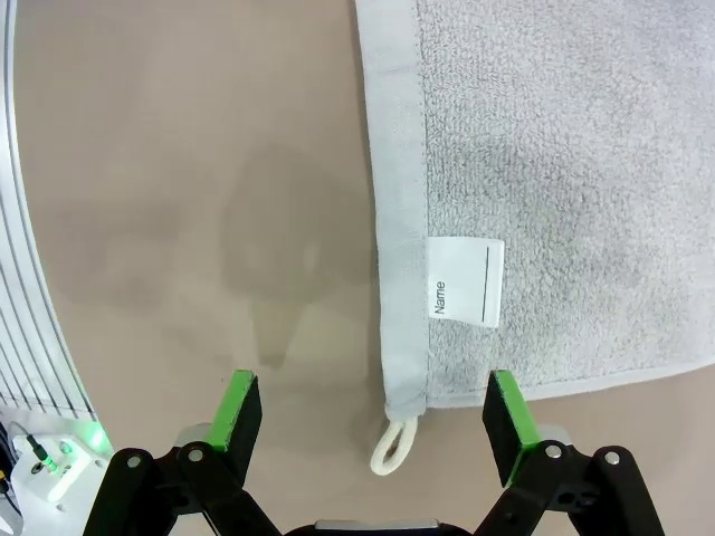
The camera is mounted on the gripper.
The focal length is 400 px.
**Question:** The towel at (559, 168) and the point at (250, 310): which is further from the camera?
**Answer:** point at (250, 310)

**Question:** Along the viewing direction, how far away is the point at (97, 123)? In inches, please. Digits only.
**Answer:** 4.8

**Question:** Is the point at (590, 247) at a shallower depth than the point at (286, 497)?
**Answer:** Yes

